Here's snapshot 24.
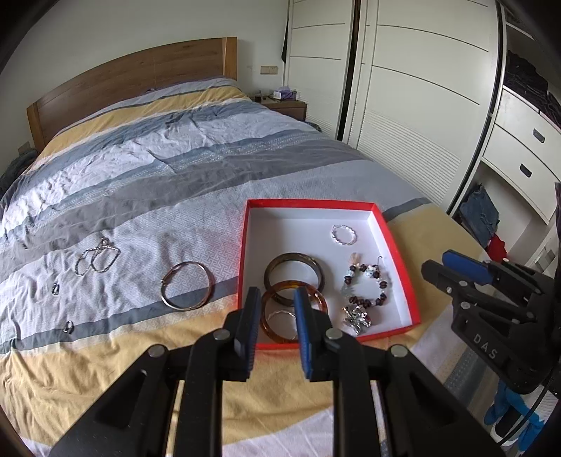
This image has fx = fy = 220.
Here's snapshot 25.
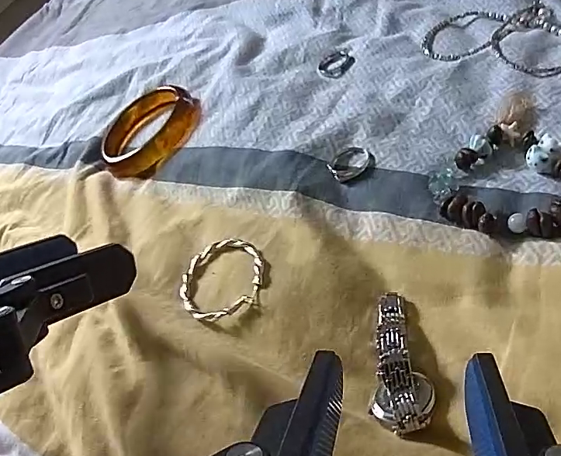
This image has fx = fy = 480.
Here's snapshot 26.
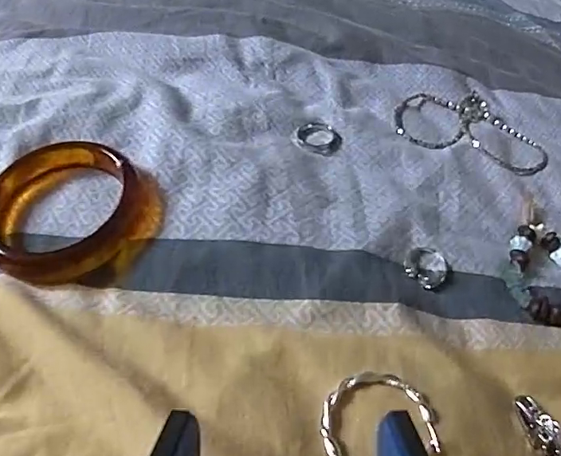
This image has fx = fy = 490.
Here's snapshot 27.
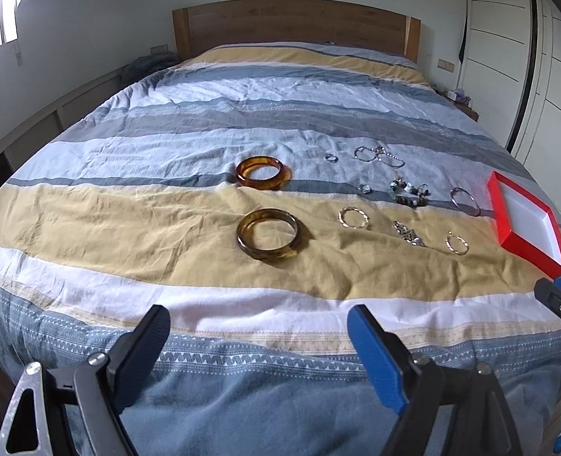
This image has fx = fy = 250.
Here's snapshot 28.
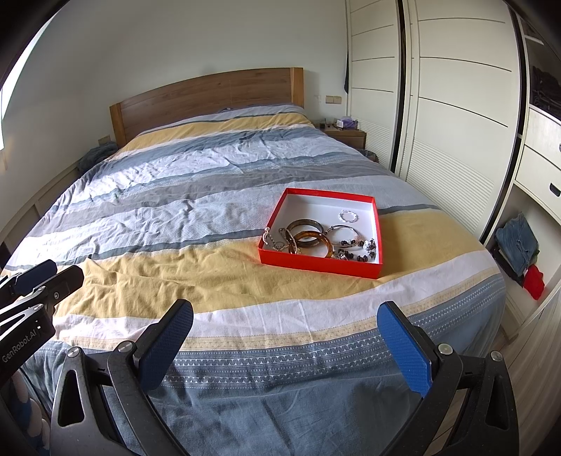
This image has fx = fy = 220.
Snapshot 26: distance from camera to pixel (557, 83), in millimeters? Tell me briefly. 359 mm, roughly.
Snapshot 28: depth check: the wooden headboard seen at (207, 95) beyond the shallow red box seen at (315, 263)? Yes.
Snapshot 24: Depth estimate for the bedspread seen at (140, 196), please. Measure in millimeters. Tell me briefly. Around 370 mm.
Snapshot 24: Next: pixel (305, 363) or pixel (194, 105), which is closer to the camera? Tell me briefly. Looks like pixel (305, 363).
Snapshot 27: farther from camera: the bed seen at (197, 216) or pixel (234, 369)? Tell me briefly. The bed seen at (197, 216) is farther.
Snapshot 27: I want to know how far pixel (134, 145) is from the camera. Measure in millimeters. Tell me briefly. 463 mm.
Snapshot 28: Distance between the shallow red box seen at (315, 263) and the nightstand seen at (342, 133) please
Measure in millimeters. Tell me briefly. That's roughly 1692 mm.
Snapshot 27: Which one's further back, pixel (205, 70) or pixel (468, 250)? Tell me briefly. I think pixel (205, 70).
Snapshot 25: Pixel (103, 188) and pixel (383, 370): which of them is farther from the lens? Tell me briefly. The farther one is pixel (103, 188).
